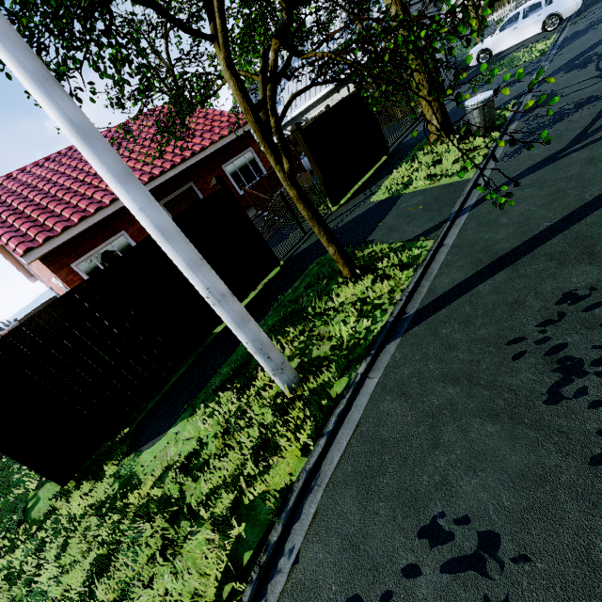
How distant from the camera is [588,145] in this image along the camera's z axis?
16.5 ft

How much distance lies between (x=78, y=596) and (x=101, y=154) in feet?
15.0

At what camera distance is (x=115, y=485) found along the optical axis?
4621 mm

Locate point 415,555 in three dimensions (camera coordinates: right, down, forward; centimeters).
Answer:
(82, 182, 215)

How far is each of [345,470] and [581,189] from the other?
16.3ft

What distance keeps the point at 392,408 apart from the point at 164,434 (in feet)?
12.6

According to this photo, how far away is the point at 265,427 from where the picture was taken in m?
3.89

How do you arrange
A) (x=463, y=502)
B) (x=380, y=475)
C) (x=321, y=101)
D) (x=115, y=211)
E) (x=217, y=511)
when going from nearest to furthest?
(x=463, y=502)
(x=380, y=475)
(x=217, y=511)
(x=115, y=211)
(x=321, y=101)

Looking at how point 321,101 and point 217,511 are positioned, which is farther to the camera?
point 321,101

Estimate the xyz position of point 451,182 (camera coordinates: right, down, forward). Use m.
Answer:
(3.38, -2.64, 6.73)

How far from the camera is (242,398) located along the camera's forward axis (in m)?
4.50

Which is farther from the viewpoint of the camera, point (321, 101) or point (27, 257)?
point (321, 101)

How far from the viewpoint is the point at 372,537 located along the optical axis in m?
2.37

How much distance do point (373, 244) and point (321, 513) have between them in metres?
4.76

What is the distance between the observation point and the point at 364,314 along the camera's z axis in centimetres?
468

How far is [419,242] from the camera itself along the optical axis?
5.50 meters

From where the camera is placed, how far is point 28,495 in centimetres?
552

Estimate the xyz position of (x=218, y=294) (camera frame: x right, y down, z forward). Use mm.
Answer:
(-887, -66, 3242)

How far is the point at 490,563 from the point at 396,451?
0.97m

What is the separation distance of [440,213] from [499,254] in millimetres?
2130

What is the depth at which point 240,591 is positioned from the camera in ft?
8.20

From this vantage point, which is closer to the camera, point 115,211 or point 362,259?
point 362,259

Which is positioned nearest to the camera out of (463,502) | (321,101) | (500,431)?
(463,502)
